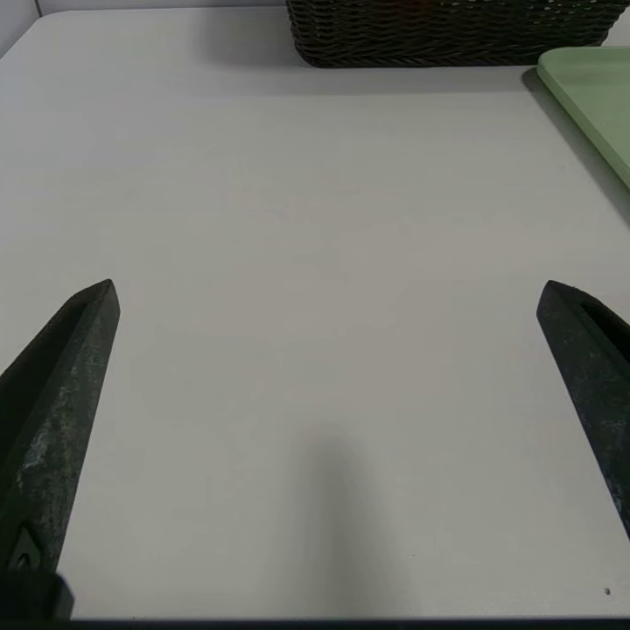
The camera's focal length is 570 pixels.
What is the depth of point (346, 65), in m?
0.431
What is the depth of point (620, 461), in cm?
9.1
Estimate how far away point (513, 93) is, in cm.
39.7
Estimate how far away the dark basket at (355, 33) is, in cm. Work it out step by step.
Real span ≈ 23.1 cm
Opposite edges: (292, 33), (606, 33)
Apparent span = 606 − 292 = 314 px
Depth = focal length × real span / apparent span = 570 × 23.1 / 314 = 41.9 cm
